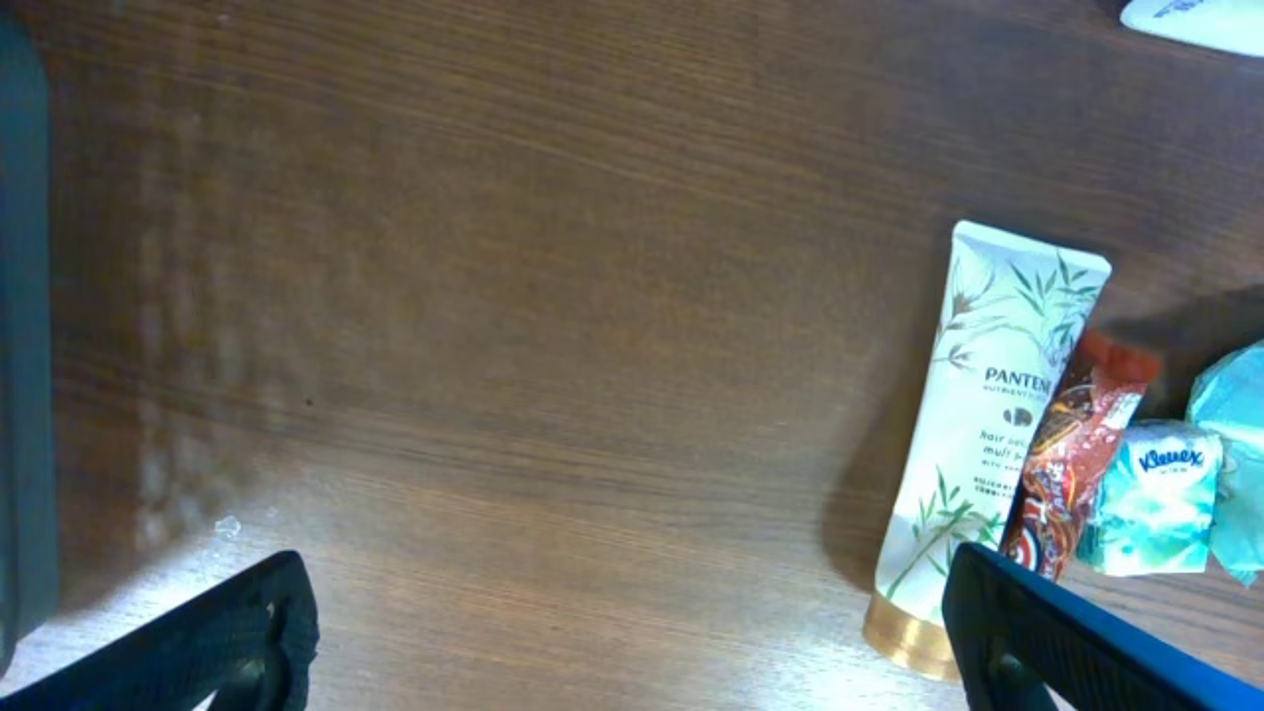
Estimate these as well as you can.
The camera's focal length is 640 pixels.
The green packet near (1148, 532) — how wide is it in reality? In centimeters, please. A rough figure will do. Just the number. 5
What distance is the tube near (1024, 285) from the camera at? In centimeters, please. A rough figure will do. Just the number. 30
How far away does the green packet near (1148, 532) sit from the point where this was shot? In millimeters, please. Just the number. 312
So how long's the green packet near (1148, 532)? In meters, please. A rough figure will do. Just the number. 0.08
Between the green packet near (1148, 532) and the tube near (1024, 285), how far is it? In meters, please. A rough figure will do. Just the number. 0.14
